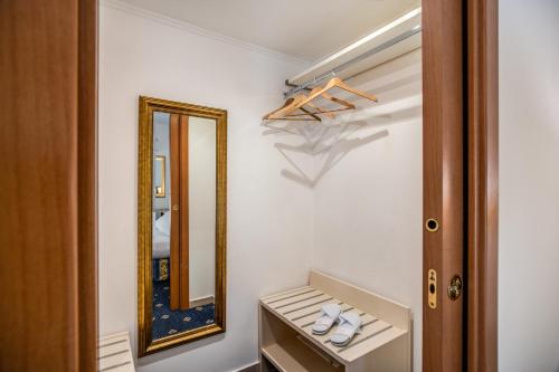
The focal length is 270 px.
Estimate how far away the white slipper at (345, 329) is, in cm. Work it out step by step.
Edges: (354, 312), (338, 346)
True size parallel to the image plane ≈ 21.2 cm
Size in pixels = √((354 - 338)² + (346 - 312)²) = 38 px
Distance = focal length · true size / size in pixels = 270 · 21.2 / 38 = 150.6 cm
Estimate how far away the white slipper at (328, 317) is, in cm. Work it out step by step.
Edges: (335, 303), (318, 335)
True size parallel to the image plane ≈ 21.1 cm
Size in pixels = √((335 - 318)² + (335 - 303)²) = 36 px
Distance = focal length · true size / size in pixels = 270 · 21.1 / 36 = 158.2 cm
